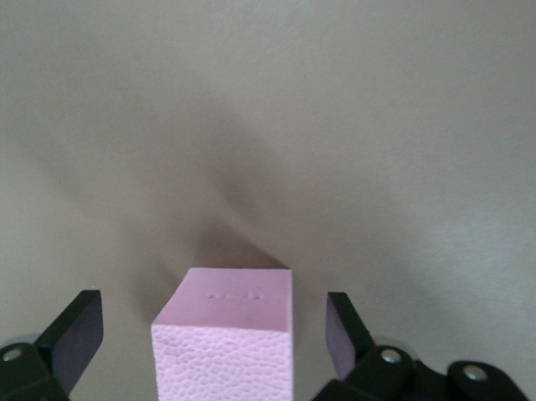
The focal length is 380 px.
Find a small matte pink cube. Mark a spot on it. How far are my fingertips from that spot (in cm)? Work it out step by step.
Where the fingertips would meet: pixel (213, 313), depth ≈ 16.4 cm
Small matte pink cube: pixel (222, 334), depth ≈ 16.1 cm
Ahead = object depth - fingertip depth = 16.1 - 16.4 = -0.3 cm
Right of the fingertips ≈ 0.4 cm
Down from the fingertips ≈ 0.8 cm
Straight-line distance = sqrt(ahead^2 + right^2 + down^2) = sqrt((-0.3)^2 + 0.4^2 + 0.8^2) = 0.9 cm
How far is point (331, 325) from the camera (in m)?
0.143
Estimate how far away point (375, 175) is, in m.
0.203
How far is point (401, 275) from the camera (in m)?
0.210
